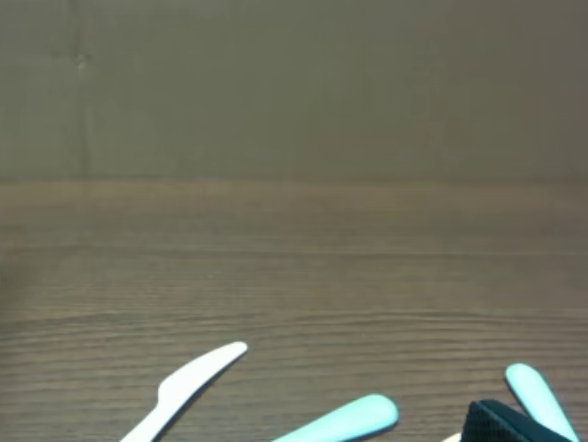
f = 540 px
Input: Find which of pixel (578, 227) and pixel (428, 327) lies farther from the camera.
Output: pixel (578, 227)
Input: Camera-wise, pixel (147, 87) or pixel (27, 331), which is closer?
Output: pixel (27, 331)
Input: delta depth pixel (0, 147) vs pixel (368, 337)? [cm]
Output: 16.3 cm
Input: Does pixel (267, 160) fall at a range of less than 140 cm from the camera?
Output: yes
Input: Distance from pixel (428, 327) to pixel (0, 147)? [cm]
Output: 47.7 cm
